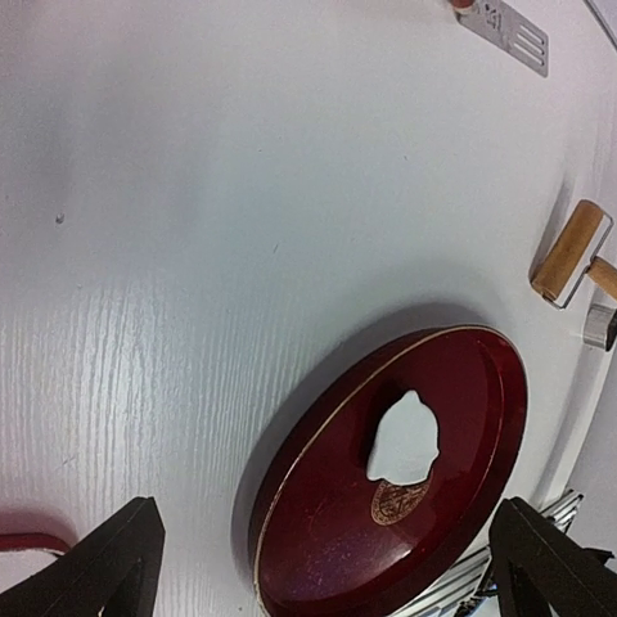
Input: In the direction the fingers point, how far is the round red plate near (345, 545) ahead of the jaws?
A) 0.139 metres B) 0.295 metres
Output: A) 0.139 metres
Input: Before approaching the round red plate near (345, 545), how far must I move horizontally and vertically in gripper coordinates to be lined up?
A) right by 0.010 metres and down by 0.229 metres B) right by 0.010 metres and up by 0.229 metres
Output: A) right by 0.010 metres and down by 0.229 metres
